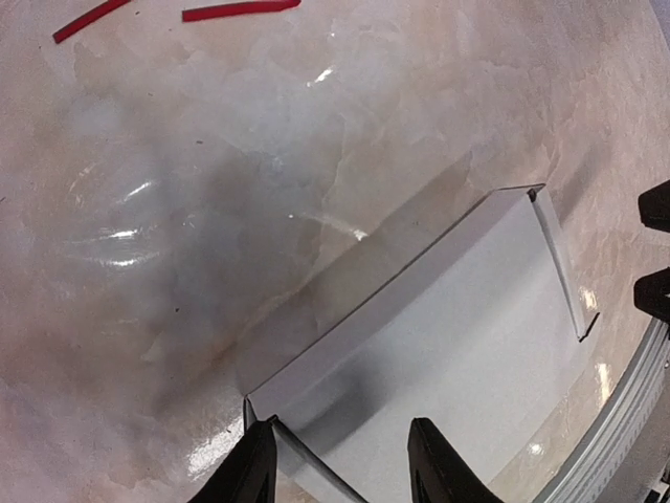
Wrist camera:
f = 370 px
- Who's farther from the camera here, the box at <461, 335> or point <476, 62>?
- point <476, 62>
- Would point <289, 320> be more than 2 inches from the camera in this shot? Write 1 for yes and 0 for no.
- 1
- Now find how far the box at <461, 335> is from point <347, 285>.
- Straight line: 4 centimeters.
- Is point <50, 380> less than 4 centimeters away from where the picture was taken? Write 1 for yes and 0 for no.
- 0
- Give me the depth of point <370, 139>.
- Roughly 13 centimeters.
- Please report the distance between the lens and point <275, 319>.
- That's 12 centimeters.
